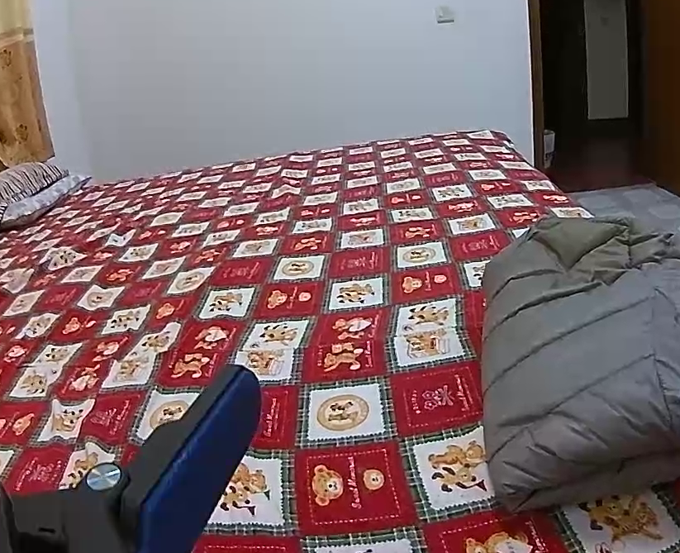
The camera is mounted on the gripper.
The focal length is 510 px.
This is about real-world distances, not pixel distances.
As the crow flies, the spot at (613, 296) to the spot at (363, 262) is 45.9 centimetres.
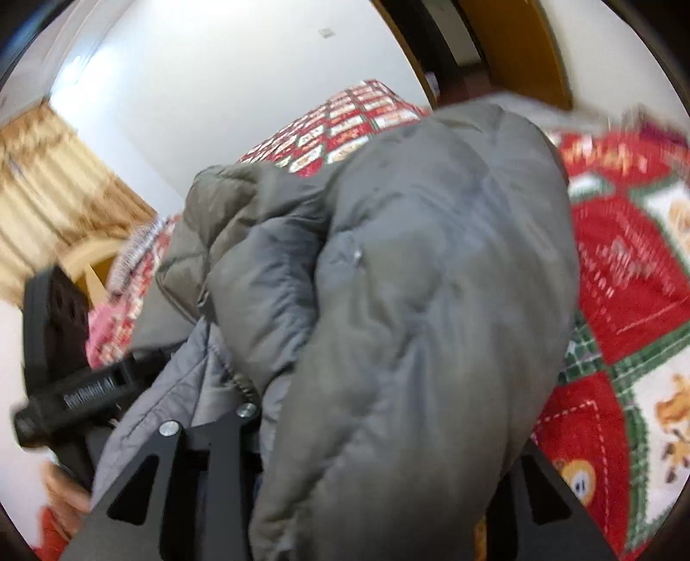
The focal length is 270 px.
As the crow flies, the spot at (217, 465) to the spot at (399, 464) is 4.9 centimetres.
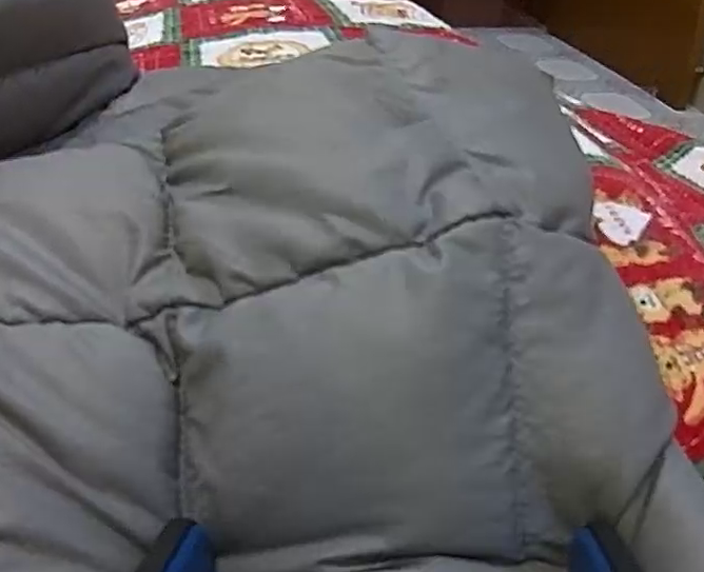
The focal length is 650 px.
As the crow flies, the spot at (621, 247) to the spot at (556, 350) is 10.7 centimetres.
